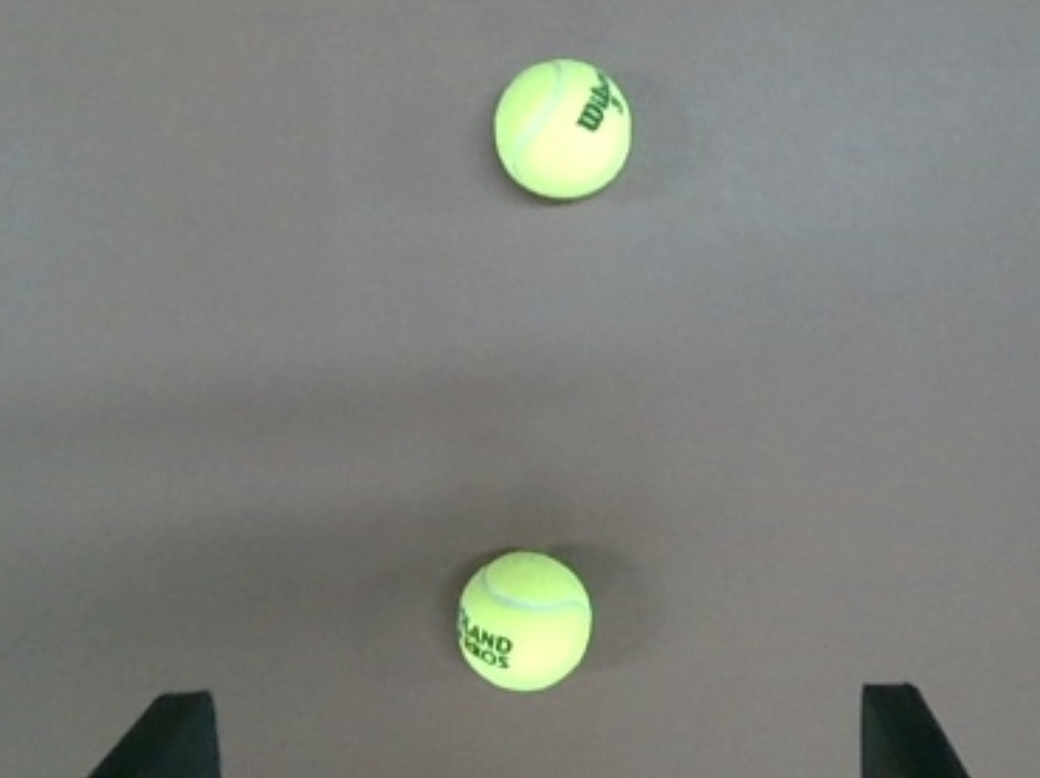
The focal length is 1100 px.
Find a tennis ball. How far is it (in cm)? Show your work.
Pixel: (528, 613)
Endpoints: (525, 553), (525, 689)
Span in the image = 689 - 553 = 136 px
Actual span ≈ 6.5 cm
Depth = focal length × actual span / span in the image = 1100 × 6.5 / 136 = 52.6 cm
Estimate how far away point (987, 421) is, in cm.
58.5
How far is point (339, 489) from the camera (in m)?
0.58
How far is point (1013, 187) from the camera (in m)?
0.58
